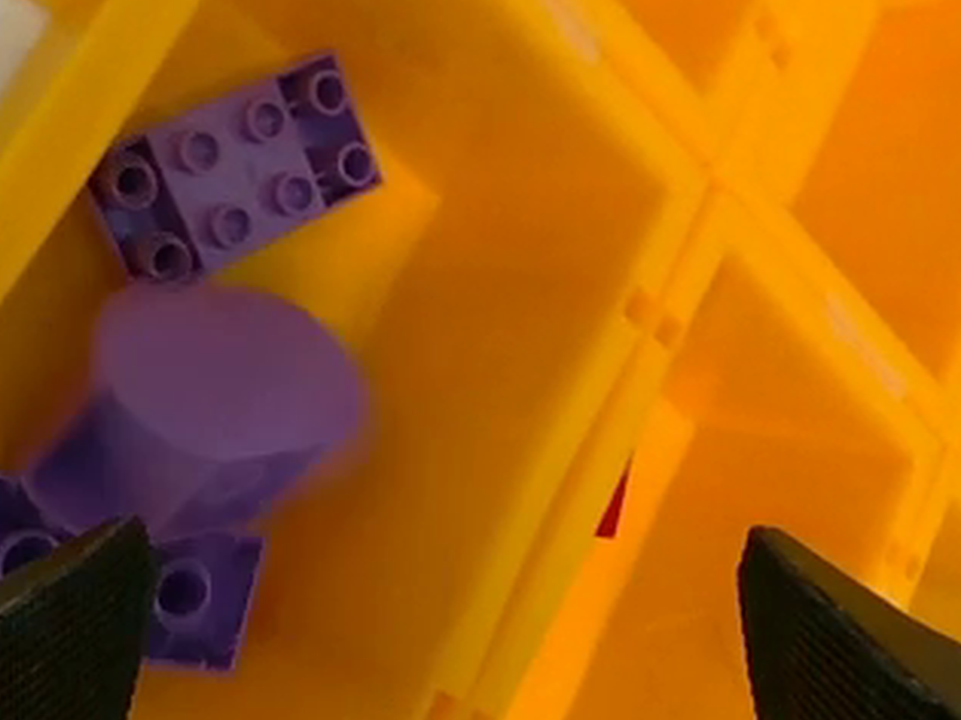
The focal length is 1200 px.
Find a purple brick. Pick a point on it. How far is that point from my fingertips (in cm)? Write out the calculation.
Where the fingertips would meet: pixel (439, 540), depth ≈ 14.9 cm
Purple brick: pixel (202, 190), depth ≈ 23.6 cm
Ahead = object depth - fingertip depth = 23.6 - 14.9 = 8.7 cm
Right of the fingertips ≈ -5.0 cm
Down from the fingertips ≈ -5.9 cm
Straight-line distance = sqrt(ahead^2 + right^2 + down^2) = sqrt(8.7^2 + (-5.0)^2 + (-5.9)^2) = 11.6 cm
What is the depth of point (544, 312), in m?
0.250
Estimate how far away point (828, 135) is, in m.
0.390
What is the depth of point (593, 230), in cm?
25.1
